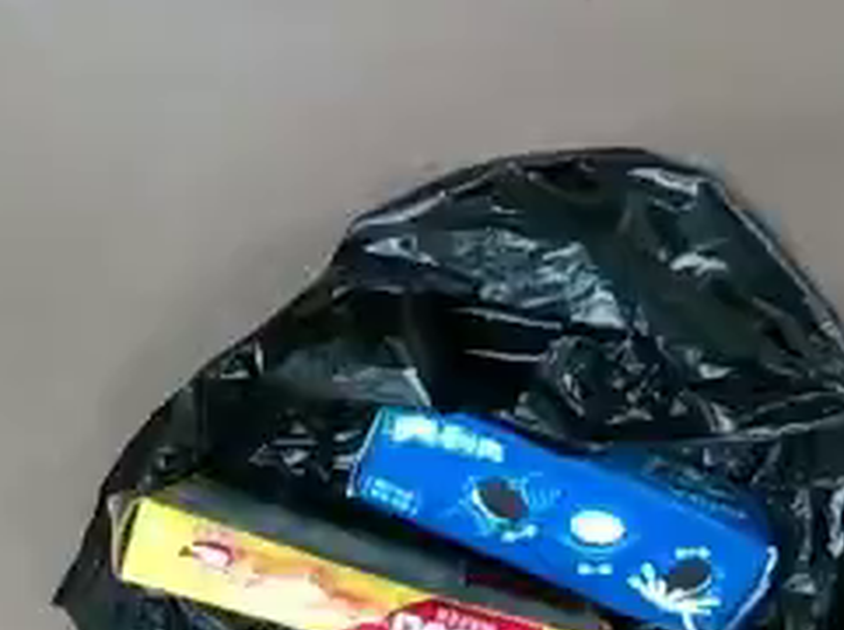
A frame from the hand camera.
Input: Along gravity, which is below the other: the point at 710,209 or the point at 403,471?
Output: point at 710,209
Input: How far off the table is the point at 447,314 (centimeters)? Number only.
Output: 8.7
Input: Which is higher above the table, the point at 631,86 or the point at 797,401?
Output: point at 797,401
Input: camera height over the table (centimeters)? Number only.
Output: 59.5
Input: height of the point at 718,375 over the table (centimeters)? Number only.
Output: 9.0
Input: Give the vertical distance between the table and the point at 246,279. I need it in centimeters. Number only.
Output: 0.0
